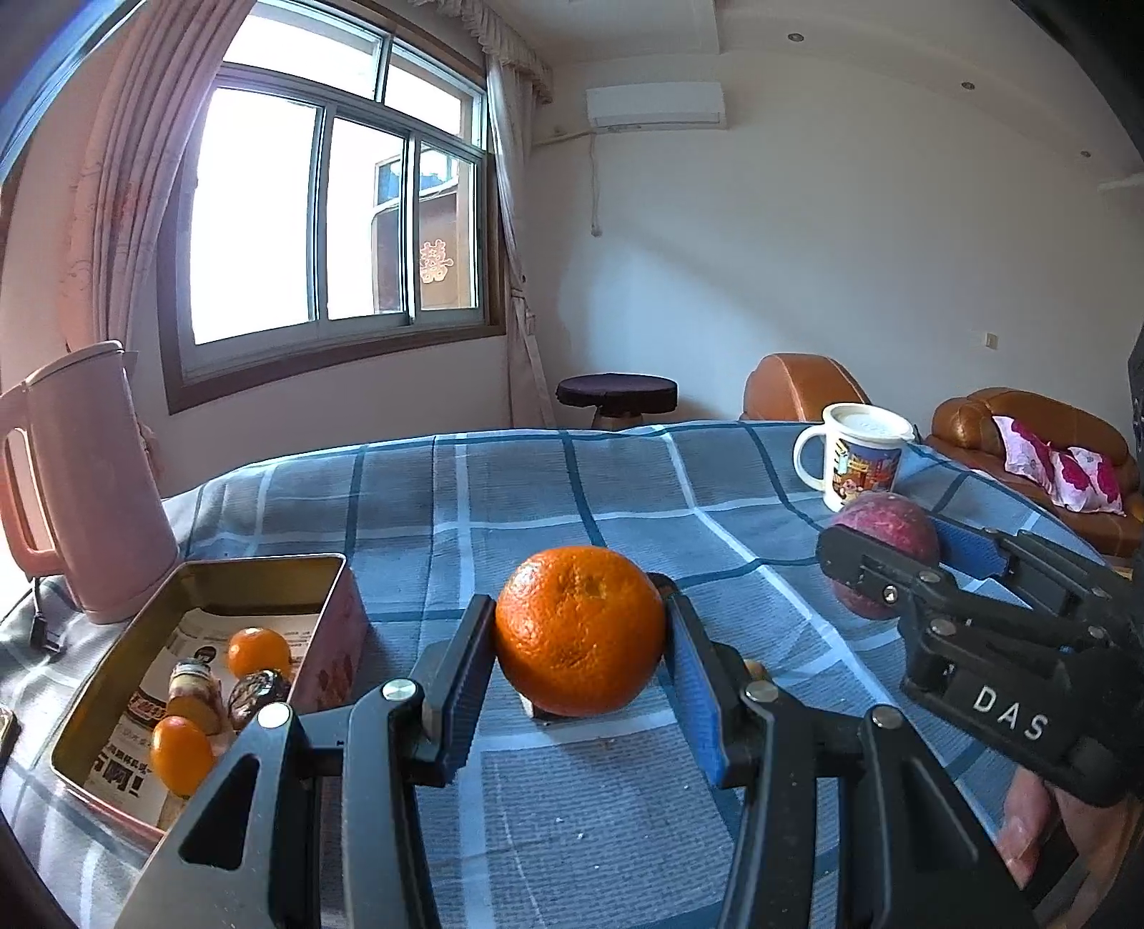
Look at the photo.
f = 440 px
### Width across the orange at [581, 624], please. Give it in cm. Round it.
Approx. 4 centimeters.

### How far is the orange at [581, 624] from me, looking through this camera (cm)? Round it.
Approx. 10 centimeters.

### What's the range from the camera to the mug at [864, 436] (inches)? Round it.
Approx. 13 inches.

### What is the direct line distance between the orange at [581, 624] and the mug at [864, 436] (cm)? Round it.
Approx. 36 centimeters.

